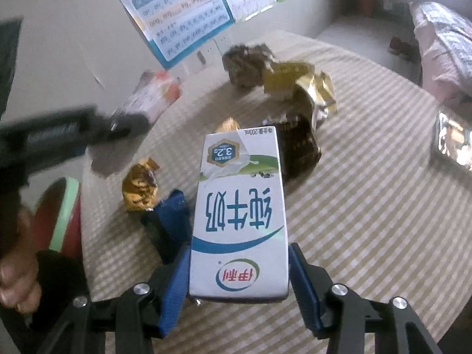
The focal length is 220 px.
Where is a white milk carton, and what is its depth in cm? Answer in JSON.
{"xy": [239, 218], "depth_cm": 11.3}
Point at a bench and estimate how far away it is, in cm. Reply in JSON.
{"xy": [379, 239], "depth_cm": 15.1}
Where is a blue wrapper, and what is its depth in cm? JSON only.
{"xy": [169, 225], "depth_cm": 18.7}
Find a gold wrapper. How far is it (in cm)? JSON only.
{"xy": [140, 186], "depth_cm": 23.5}
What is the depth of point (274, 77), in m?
0.239
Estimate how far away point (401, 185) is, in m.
0.164
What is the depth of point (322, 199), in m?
0.186
